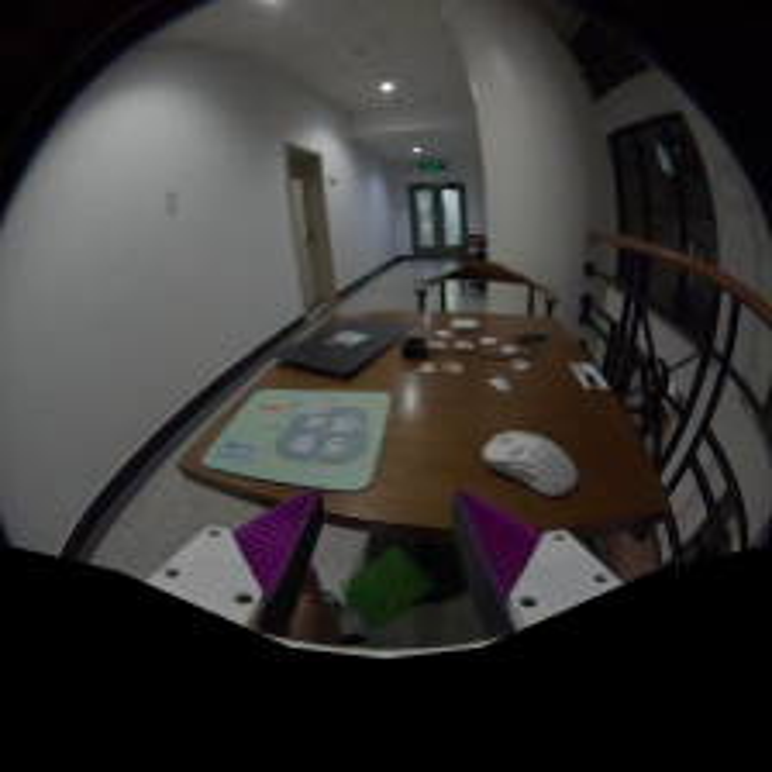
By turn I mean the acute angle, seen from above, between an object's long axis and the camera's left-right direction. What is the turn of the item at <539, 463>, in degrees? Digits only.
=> 43
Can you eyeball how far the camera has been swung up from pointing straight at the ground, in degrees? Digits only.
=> 59
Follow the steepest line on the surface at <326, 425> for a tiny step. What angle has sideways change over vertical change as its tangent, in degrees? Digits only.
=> 89
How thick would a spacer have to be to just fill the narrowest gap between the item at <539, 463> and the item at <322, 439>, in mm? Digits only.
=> 132
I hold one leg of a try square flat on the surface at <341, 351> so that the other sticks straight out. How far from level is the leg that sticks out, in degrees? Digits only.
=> 88
